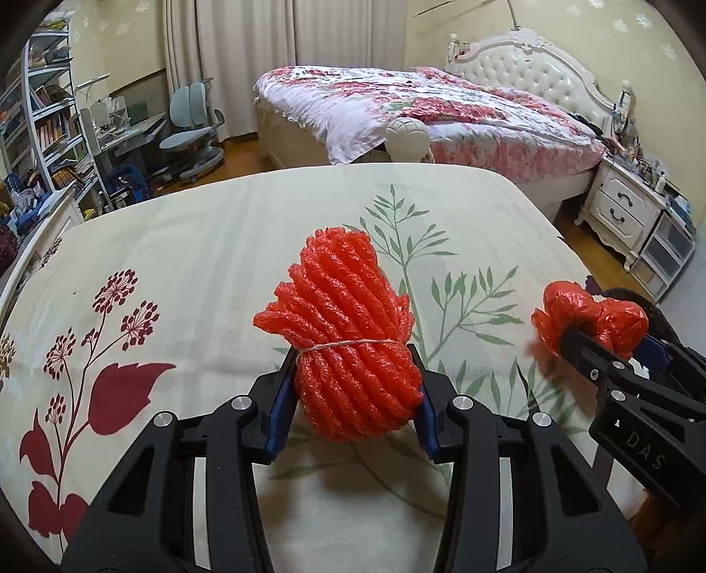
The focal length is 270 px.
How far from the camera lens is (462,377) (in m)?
0.131

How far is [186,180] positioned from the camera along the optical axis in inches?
69.29

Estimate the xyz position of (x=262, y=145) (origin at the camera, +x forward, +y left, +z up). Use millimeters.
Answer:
(1921, 746, 1137)

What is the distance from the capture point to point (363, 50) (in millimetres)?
2095

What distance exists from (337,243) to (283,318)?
0.032 meters

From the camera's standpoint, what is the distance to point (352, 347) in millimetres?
84

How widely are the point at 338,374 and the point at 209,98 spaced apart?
8.583ft

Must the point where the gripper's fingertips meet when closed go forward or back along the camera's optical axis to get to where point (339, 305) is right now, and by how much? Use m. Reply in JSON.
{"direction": "back", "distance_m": 0.042}

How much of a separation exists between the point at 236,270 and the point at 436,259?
0.145 m

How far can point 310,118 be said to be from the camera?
68.5 cm

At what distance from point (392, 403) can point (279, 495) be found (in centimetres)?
7.3

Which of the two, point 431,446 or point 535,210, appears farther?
point 535,210

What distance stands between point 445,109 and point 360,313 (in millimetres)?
706

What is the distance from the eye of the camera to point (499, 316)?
15.7 cm

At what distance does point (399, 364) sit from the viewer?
83 mm

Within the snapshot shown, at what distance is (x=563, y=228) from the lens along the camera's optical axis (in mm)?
1332

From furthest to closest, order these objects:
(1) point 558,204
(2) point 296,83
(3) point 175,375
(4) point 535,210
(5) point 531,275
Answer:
(1) point 558,204 > (2) point 296,83 > (4) point 535,210 > (5) point 531,275 > (3) point 175,375

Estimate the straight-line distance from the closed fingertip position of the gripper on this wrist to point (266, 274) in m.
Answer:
0.089

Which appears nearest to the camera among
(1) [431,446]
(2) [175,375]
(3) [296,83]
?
(1) [431,446]

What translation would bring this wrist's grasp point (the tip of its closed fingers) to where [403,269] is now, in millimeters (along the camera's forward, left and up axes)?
(54, -34, 45)

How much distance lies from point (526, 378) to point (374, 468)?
0.321ft

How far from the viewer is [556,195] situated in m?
1.024

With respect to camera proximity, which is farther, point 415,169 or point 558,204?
point 558,204

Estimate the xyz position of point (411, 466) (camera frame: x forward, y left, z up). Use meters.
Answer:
(0.101, -0.026, -0.082)

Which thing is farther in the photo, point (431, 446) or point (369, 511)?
point (369, 511)

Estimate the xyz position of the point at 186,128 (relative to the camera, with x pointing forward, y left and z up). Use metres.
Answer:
(1.739, 1.452, 1.356)

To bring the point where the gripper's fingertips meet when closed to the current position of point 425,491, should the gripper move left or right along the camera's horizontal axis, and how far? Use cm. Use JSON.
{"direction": "right", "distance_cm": 3.2}
